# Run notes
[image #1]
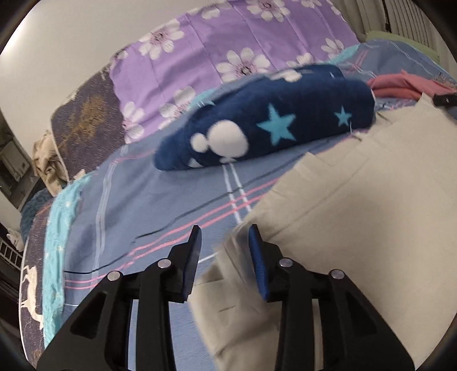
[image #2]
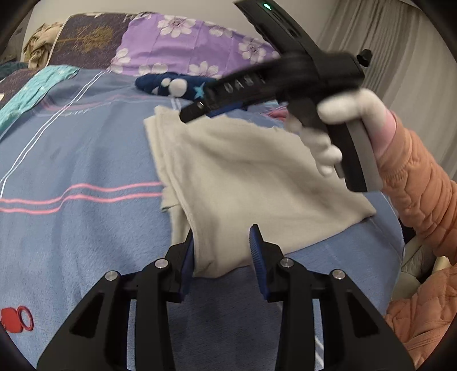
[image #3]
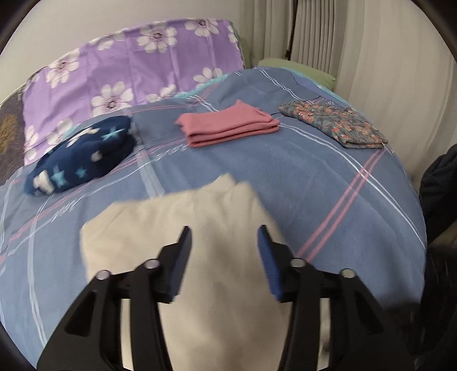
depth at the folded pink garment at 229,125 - 13 inches
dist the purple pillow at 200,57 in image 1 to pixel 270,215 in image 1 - 31 inches
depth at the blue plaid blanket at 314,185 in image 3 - 10 inches
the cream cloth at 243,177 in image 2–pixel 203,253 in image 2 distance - 5 inches
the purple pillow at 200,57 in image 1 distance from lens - 25 inches
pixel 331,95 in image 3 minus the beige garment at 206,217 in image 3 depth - 17 inches
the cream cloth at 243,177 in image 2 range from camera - 8 inches
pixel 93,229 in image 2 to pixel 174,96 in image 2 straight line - 20 inches
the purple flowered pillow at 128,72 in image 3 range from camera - 27 inches
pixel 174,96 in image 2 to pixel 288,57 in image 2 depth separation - 16 inches
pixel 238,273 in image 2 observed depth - 5 inches
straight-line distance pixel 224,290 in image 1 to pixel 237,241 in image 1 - 2 inches
